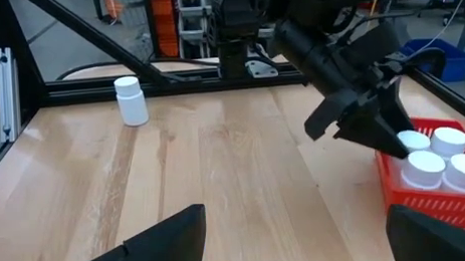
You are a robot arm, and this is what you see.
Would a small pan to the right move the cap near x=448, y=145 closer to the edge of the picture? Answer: No
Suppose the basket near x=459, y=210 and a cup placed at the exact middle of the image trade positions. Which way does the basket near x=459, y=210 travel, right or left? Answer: Left
